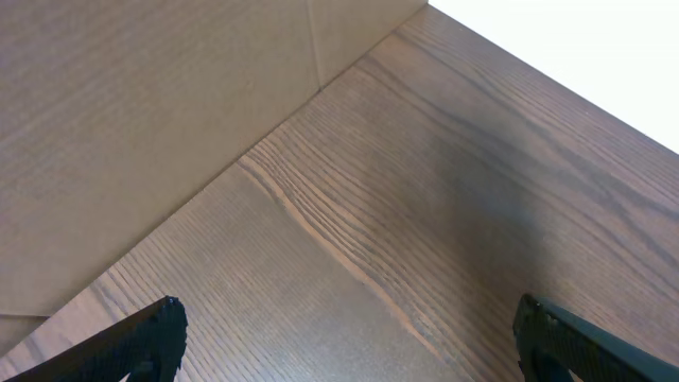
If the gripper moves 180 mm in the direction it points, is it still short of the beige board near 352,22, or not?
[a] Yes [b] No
[a]
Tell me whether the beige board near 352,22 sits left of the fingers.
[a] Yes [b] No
[b]
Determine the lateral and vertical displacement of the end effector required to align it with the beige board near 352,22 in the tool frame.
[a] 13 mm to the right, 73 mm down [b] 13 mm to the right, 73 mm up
[b]
